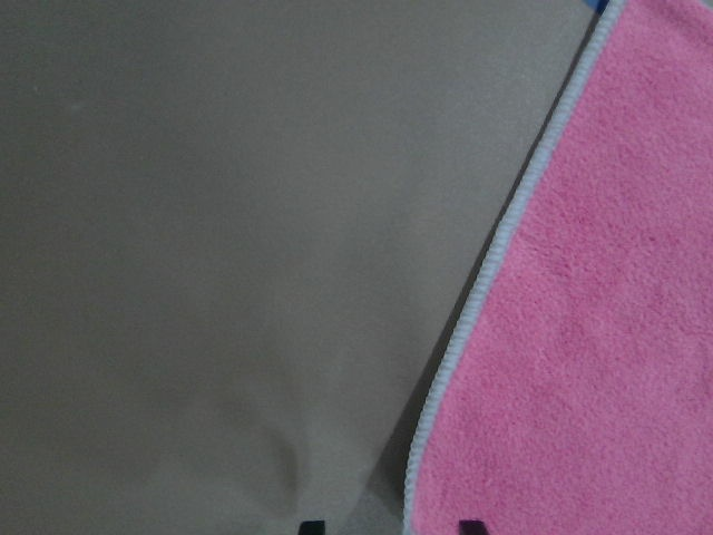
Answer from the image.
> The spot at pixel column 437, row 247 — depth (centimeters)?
18.3 cm
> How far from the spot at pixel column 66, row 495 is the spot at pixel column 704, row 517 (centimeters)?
23.5 cm
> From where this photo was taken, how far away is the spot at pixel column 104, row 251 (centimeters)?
15.7 cm
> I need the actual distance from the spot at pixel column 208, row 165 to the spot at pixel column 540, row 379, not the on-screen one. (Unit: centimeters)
14.0 cm
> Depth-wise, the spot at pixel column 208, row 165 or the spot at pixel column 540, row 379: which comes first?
the spot at pixel column 208, row 165
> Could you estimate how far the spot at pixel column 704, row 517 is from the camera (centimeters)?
20.6 cm
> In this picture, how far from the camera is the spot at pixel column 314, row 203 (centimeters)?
17.2 cm
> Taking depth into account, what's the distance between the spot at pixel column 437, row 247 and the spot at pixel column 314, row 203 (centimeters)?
4.6 cm
